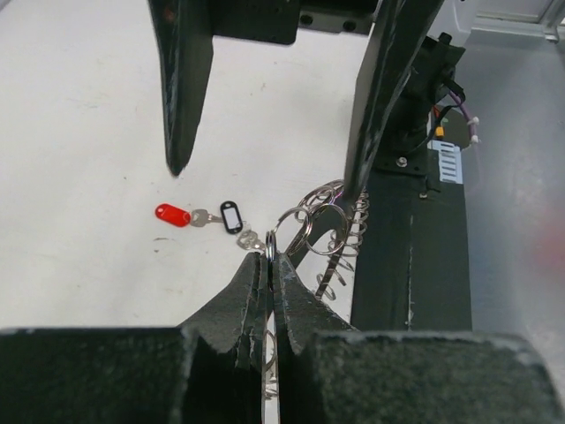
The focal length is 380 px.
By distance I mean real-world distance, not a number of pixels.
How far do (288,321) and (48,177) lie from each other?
499mm

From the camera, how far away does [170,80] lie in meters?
0.13

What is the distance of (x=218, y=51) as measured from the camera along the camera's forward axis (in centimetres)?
60.2

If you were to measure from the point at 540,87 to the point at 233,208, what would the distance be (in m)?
0.50

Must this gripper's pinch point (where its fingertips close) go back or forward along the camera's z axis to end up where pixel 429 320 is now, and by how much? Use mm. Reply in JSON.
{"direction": "forward", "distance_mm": 250}

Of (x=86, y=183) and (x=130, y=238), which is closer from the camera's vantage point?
(x=130, y=238)

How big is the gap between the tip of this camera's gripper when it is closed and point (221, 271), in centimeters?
27.9

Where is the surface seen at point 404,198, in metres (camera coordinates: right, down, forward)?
(0.150, -0.017, 0.473)

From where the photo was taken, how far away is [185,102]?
0.14m

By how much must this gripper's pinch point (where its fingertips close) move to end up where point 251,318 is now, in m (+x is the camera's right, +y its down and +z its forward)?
(-0.003, 0.003, -0.064)

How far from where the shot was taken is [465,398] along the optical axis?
30 millimetres

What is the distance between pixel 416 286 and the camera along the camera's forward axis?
0.42 metres

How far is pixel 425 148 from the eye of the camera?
0.51m

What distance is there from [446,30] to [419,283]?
27.3 cm

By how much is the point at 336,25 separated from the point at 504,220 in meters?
0.40

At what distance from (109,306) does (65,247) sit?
0.315ft

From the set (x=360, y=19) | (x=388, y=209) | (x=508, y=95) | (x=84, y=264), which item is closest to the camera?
(x=360, y=19)

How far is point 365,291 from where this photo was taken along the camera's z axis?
0.41 m

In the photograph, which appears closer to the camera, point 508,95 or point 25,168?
point 25,168

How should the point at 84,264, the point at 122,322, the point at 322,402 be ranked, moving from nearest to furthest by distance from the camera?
the point at 322,402 → the point at 122,322 → the point at 84,264

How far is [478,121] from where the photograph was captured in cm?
53.6

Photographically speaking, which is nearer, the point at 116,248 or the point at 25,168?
the point at 116,248

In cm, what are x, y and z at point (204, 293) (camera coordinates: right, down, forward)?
(-8.3, 8.6, 40.2)

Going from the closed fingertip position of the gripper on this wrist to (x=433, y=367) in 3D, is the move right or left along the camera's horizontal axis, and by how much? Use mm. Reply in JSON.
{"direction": "right", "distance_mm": 17}

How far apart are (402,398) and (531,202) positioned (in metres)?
0.54

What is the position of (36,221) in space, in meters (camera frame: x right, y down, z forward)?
(-0.291, 0.011, 0.444)

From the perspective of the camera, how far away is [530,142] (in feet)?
1.72
